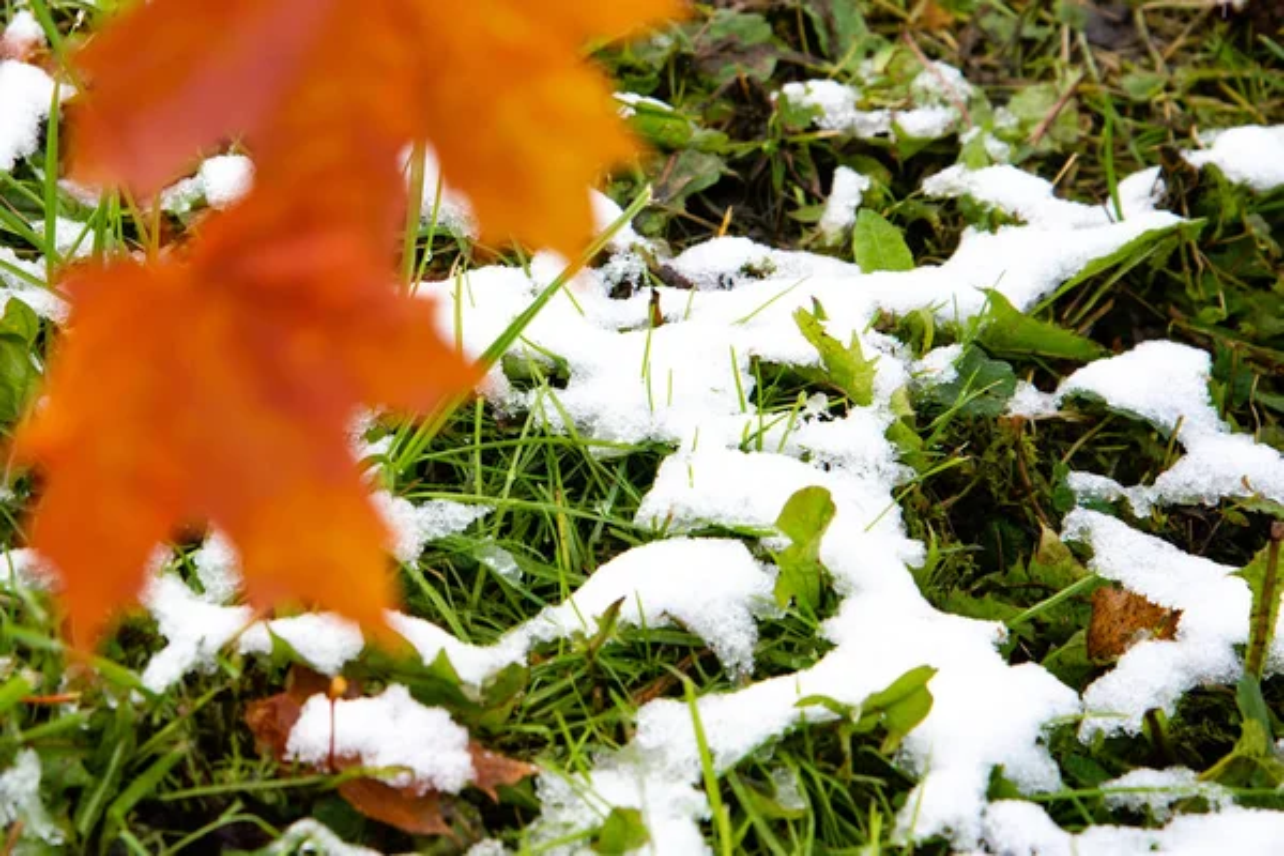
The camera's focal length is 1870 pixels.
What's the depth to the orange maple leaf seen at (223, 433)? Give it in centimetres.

31.9 centimeters

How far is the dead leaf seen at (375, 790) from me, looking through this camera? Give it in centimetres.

40.1 centimeters

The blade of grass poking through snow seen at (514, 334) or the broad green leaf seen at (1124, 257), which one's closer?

The blade of grass poking through snow

